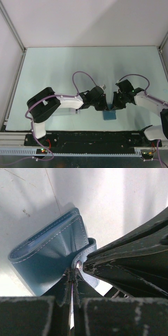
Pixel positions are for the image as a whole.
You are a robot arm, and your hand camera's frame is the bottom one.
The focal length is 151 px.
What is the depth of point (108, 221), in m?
0.19
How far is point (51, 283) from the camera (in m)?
0.14
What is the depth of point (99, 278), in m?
0.14
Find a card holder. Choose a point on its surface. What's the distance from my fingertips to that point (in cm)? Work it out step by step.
Where the fingertips would meet: pixel (72, 271), depth ≈ 14.9 cm
Card holder: pixel (44, 259), depth ≈ 12.4 cm
Forward = object depth - fingertip depth = 12.4 - 14.9 = -2.5 cm
Right of the fingertips ≈ -2.3 cm
Down from the fingertips ≈ -1.3 cm
Total distance = sqrt(forward^2 + right^2 + down^2) = sqrt((-2.5)^2 + (-2.3)^2 + (-1.3)^2) = 3.6 cm
